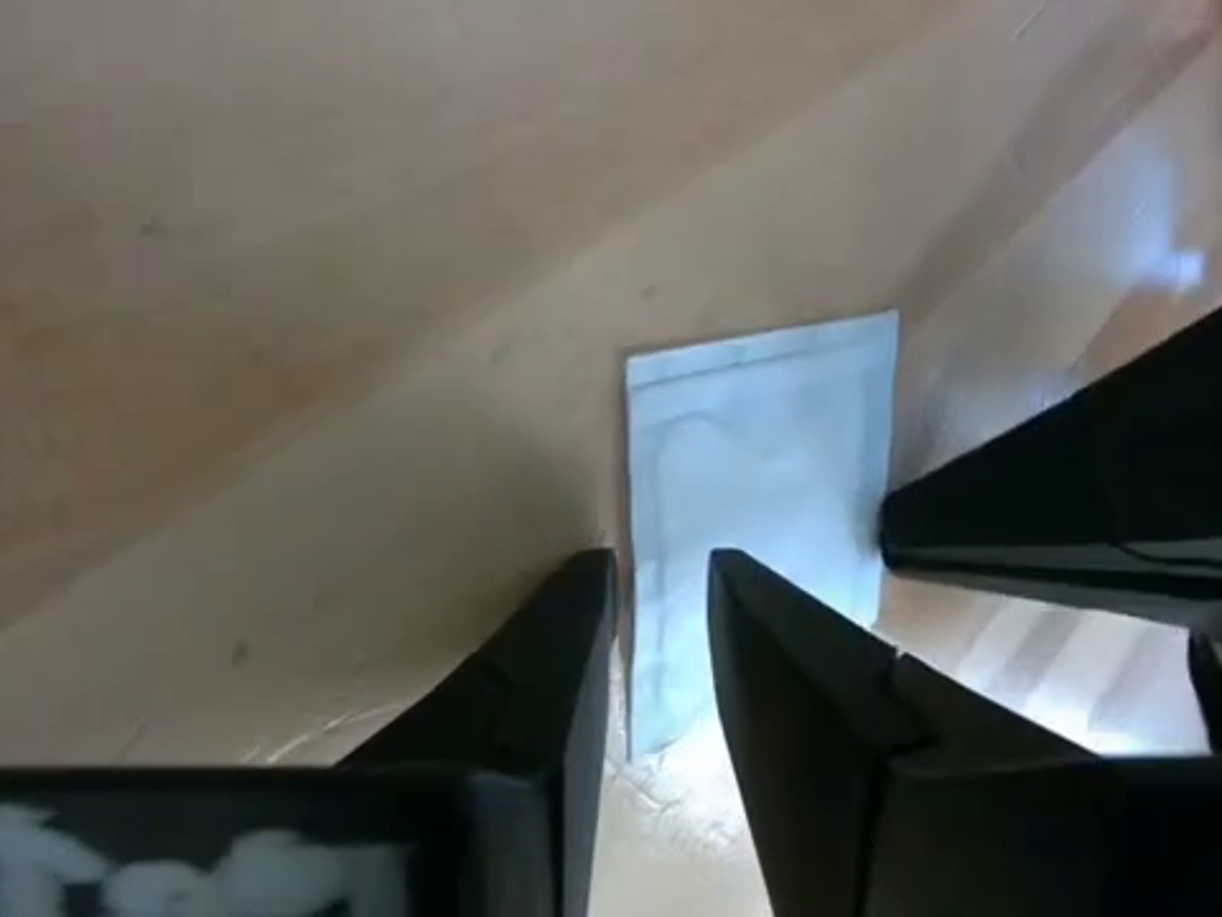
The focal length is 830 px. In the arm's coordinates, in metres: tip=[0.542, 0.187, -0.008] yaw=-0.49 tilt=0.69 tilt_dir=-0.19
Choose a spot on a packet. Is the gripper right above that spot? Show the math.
Packet: at (765, 485)
Spot straight below the gripper: (646, 587)
Gap right in the picture ≈ 0.025 m
Gap up in the picture ≈ 0.011 m
Picture right, in the arm's axes = (cos(yaw), sin(yaw)) = (cos(-0.49), sin(-0.49)) = (0.882, -0.471)
Picture up, in the arm's axes = (-sin(yaw), cos(yaw)) = (0.471, 0.882)
Move = gap right × picture right + gap up × picture up = 0.025 × (0.882, -0.471) + 0.011 × (0.471, 0.882) = (0.027, -0.002) m
New position = tip + move = (0.542, 0.187) + (0.027, -0.002) = (0.569, 0.185) m
Distance to move = √(0.027² + (-0.002)²) = 0.027 m
Lined up (within 0.02 m)? 0.027 ≥ 0.02, so no
